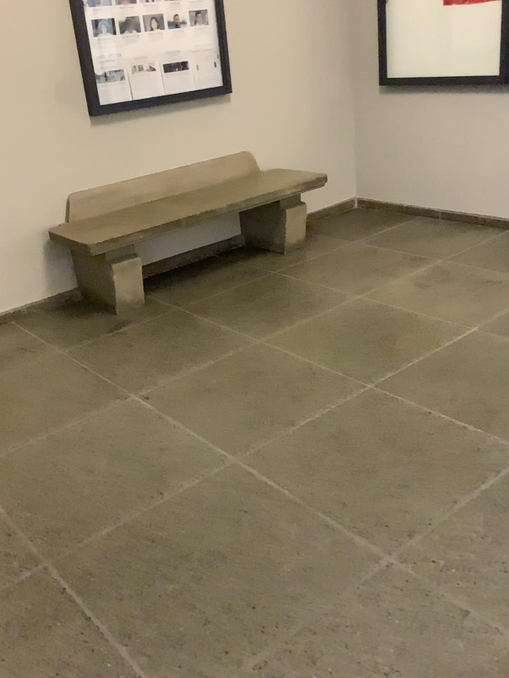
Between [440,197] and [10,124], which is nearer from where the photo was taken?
[10,124]

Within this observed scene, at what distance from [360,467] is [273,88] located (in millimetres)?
3110

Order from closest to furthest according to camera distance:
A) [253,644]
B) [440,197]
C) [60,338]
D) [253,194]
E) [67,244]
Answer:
[253,644] → [60,338] → [67,244] → [253,194] → [440,197]

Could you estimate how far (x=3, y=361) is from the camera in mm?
3353

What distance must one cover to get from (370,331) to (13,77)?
219 cm

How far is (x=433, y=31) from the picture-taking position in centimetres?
438

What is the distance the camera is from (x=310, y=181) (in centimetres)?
432

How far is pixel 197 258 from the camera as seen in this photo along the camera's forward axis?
4.43 meters

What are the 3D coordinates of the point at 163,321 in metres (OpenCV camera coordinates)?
(-0.47, -0.09, 3.62)

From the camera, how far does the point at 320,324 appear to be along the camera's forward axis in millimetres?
3383

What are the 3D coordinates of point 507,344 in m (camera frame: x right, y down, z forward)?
(1.05, 0.02, 2.96)

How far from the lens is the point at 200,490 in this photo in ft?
7.45

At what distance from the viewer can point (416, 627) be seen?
1698mm

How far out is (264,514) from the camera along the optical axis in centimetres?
213

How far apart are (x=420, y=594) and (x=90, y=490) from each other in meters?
1.10

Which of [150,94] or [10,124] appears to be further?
[150,94]

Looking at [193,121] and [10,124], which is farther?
[193,121]

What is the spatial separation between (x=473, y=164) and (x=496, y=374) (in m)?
2.20

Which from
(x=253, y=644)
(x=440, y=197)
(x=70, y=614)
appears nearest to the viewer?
(x=253, y=644)

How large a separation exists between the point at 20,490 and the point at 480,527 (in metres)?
1.45

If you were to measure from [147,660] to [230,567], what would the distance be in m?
0.35

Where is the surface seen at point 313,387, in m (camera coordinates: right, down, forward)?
(0.24, 0.19, 2.82)

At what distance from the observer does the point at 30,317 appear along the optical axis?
3.83 m
